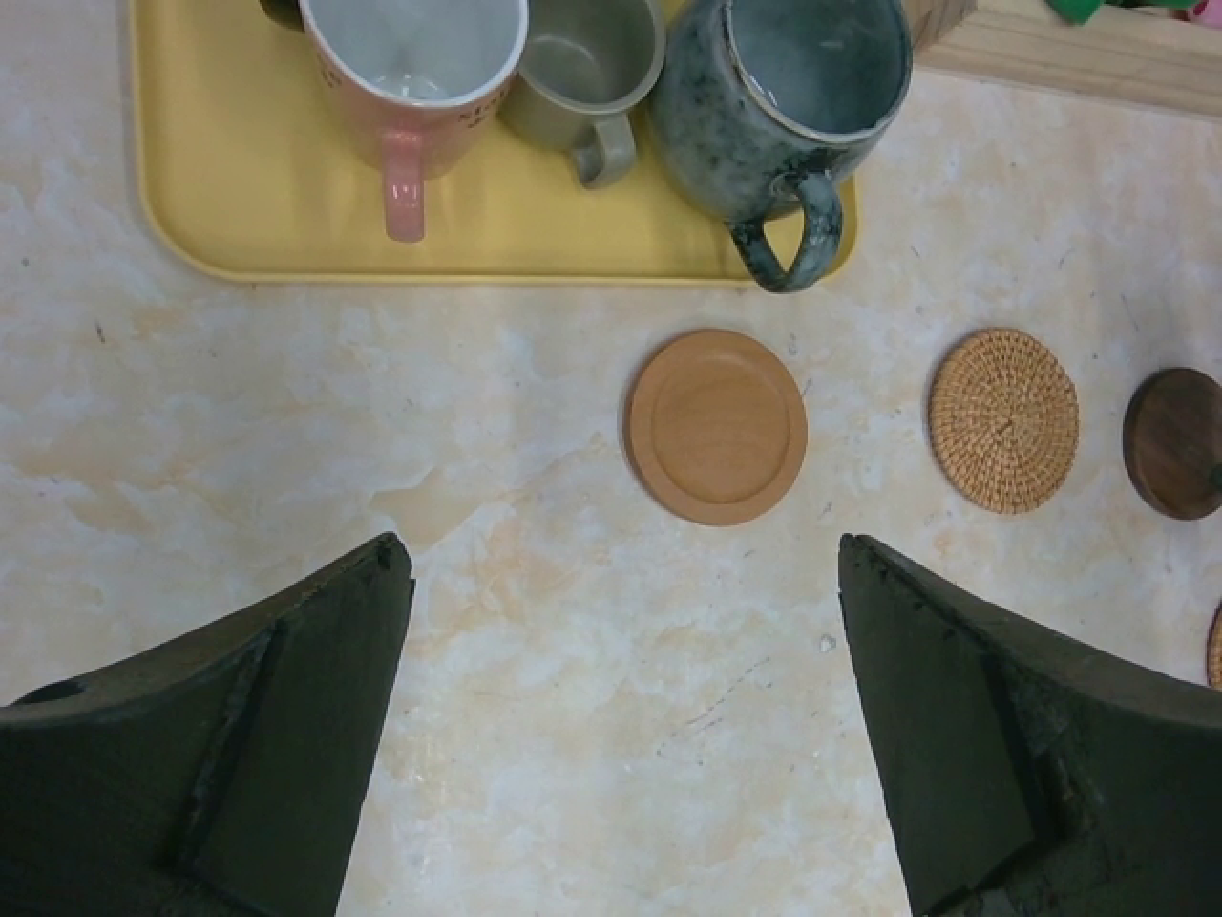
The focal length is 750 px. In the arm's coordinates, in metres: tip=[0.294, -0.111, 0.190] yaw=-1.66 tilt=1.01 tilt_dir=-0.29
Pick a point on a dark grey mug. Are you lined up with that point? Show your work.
Dark grey mug: at (778, 153)
Where the gripper would land if lowered vertically: (507, 546)
Error right in the picture ≈ 0.086 m
Error up in the picture ≈ 0.144 m
Picture right, in the arm's axes = (cos(yaw), sin(yaw)) = (cos(-1.66), sin(-1.66)) = (-0.089, -0.996)
Picture up, in the arm's axes = (-sin(yaw), cos(yaw)) = (0.996, -0.089)
Move = error right × picture right + error up × picture up = 0.086 × (-0.089, -0.996) + 0.144 × (0.996, -0.089) = (0.136, -0.098) m
New position = tip + move = (0.294, -0.111) + (0.136, -0.098) = (0.430, -0.209) m
Distance to move = √(0.136² + (-0.098)²) = 0.168 m
Lined up (within 0.02 m)? 0.168 ≥ 0.02, so no
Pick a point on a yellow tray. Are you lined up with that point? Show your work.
Yellow tray: at (256, 190)
Where the gripper would land if lowered vertically: (507, 546)
Error right in the picture ≈ -0.102 m
Error up in the picture ≈ 0.139 m
Picture right, in the arm's axes = (cos(yaw), sin(yaw)) = (cos(-1.66), sin(-1.66)) = (-0.089, -0.996)
Picture up, in the arm's axes = (-sin(yaw), cos(yaw)) = (0.996, -0.089)
Move = error right × picture right + error up × picture up = -0.102 × (-0.089, -0.996) + 0.139 × (0.996, -0.089) = (0.148, 0.089) m
New position = tip + move = (0.294, -0.111) + (0.148, 0.089) = (0.442, -0.022) m
Distance to move = √(0.148² + 0.089²) = 0.173 m
Lined up (within 0.02 m)? 0.173 ≥ 0.02, so no
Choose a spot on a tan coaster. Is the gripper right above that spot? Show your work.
Tan coaster: at (1003, 400)
Where the gripper would land if lowered vertically: (507, 546)
Error right in the picture ≈ 0.261 m
Error up in the picture ≈ 0.076 m
Picture right, in the arm's axes = (cos(yaw), sin(yaw)) = (cos(-1.66), sin(-1.66)) = (-0.089, -0.996)
Picture up, in the arm's axes = (-sin(yaw), cos(yaw)) = (0.996, -0.089)
Move = error right × picture right + error up × picture up = 0.261 × (-0.089, -0.996) + 0.076 × (0.996, -0.089) = (0.052, -0.267) m
New position = tip + move = (0.294, -0.111) + (0.052, -0.267) = (0.346, -0.378) m
Distance to move = √(0.052² + (-0.267)²) = 0.272 m
Lined up (within 0.02 m)? 0.272 ≥ 0.02, so no
